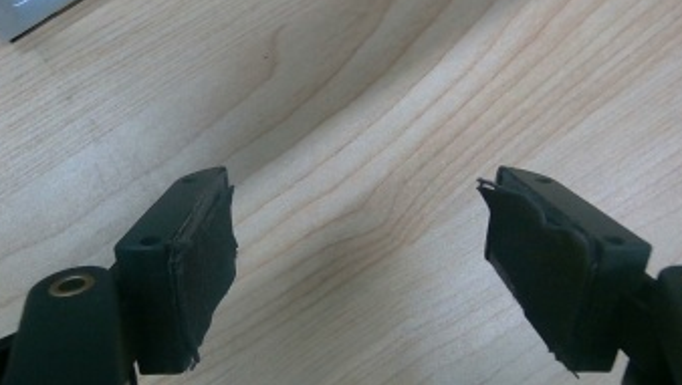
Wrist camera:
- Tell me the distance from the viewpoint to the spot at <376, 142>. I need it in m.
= 0.146
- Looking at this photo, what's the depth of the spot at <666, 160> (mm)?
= 150
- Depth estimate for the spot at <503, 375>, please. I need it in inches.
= 5.4
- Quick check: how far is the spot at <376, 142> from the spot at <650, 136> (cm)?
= 9.4
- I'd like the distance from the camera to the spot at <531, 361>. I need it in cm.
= 13.8
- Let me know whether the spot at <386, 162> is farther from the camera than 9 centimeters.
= Yes.
